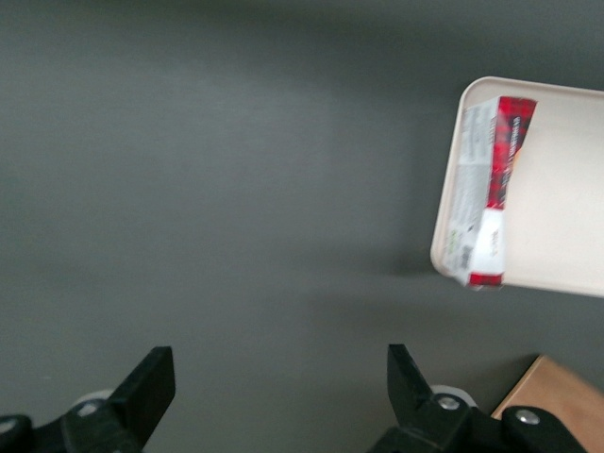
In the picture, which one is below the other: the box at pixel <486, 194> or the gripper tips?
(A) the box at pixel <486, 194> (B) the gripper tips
(B)
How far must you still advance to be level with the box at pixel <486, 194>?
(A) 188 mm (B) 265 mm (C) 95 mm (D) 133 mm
(B)
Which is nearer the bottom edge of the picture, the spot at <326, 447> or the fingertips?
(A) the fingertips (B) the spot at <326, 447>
(B)
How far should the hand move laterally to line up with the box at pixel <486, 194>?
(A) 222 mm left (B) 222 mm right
(B)
